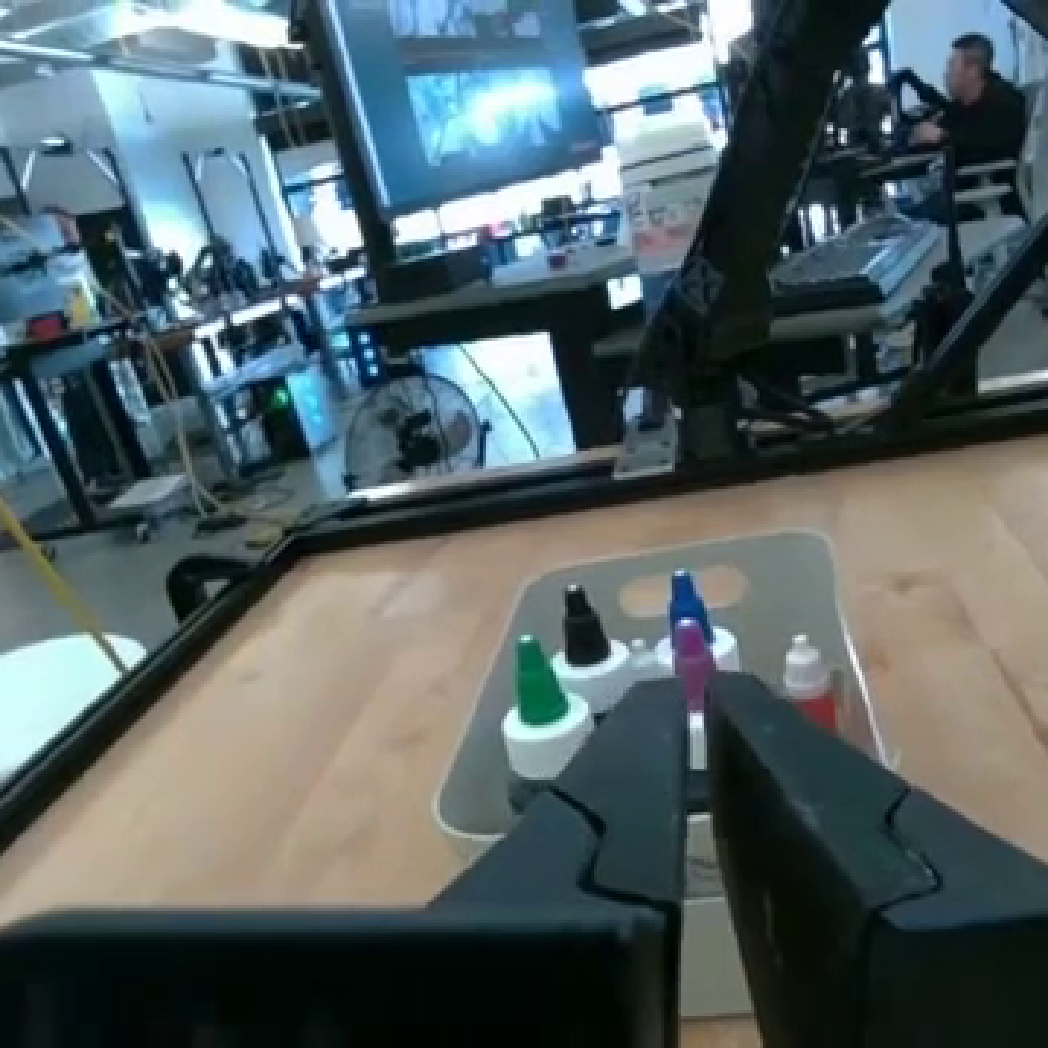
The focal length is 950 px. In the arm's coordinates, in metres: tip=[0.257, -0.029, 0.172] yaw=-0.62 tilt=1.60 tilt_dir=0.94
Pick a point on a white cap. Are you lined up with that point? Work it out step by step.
White cap: pixel (804, 671)
Spot straight below the gripper: below the image
Error right in the image ≈ 0.050 m
Error up in the image ≈ 0.251 m
Image right, in the arm's axes = (cos(yaw), sin(yaw)) = (cos(-0.62), sin(-0.62)) = (0.814, -0.581)
Image up, in the arm's axes = (-sin(yaw), cos(yaw)) = (0.581, 0.814)
Move = error right × image right + error up × image up = 0.050 × (0.814, -0.581) + 0.251 × (0.581, 0.814) = (0.187, 0.175) m
Goal = tip + move = (0.257, -0.029) + (0.187, 0.175) = (0.444, 0.146) m
Length of the move = √(0.187² + 0.175²) = 0.256 m
Lined up (within 0.02 m)? 0.256 ≥ 0.02, so no
